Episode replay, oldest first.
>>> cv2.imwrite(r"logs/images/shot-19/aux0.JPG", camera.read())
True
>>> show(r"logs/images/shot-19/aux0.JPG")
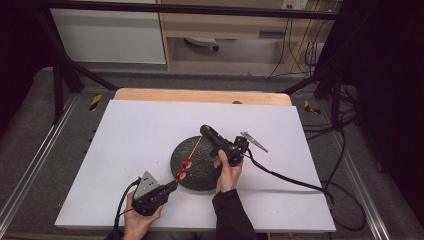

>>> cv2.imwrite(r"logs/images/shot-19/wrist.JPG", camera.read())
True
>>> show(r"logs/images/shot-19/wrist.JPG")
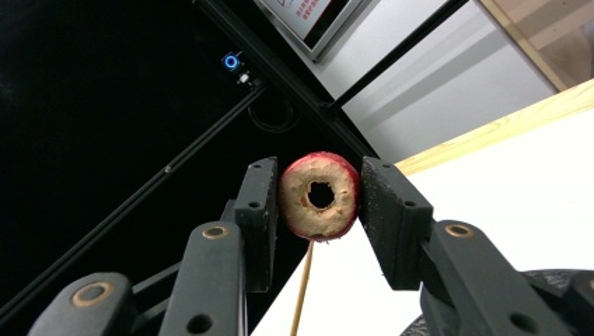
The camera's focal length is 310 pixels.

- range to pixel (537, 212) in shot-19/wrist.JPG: 0.236 m.
